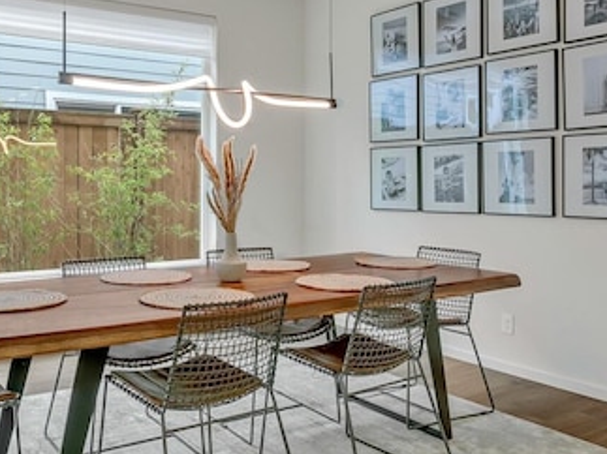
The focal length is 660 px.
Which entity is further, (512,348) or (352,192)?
(352,192)

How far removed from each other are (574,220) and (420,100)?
1277 millimetres

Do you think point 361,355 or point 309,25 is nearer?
point 361,355

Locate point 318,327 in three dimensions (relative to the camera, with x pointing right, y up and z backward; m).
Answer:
(0.06, -0.50, -3.38)

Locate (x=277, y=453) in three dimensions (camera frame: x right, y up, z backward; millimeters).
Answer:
(-124, -963, -2885)

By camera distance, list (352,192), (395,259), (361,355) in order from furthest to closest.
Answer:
(352,192) > (395,259) > (361,355)

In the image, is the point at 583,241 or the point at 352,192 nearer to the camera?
the point at 583,241

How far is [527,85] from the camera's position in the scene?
159 inches

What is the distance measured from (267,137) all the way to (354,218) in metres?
0.94

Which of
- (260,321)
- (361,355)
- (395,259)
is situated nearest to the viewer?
(260,321)

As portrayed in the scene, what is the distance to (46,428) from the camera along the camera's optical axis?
2.96 metres

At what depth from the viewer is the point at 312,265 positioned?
11.3ft

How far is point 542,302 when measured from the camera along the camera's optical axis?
411 centimetres

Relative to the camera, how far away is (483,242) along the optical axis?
4375 millimetres

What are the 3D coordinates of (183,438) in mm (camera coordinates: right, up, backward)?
(-547, -950, -2965)

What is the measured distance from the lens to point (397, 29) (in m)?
4.74

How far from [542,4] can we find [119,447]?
326 centimetres

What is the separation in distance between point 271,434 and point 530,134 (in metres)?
2.28

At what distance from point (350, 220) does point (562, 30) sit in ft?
6.47

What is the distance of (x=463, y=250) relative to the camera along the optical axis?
415cm

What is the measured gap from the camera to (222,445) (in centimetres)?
292

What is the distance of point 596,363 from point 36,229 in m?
3.41

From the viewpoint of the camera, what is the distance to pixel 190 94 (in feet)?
16.3
